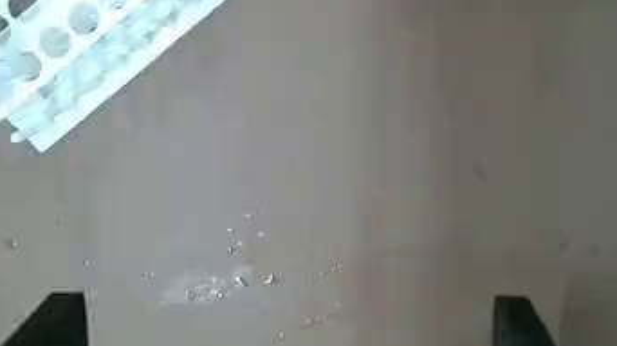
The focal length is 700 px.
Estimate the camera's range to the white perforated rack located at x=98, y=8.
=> 50.3 cm
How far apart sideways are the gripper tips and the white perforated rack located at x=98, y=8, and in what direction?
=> 16.6 cm to the left
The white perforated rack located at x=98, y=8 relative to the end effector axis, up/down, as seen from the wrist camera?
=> 5.8 cm up
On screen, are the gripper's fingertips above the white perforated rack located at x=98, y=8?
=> no
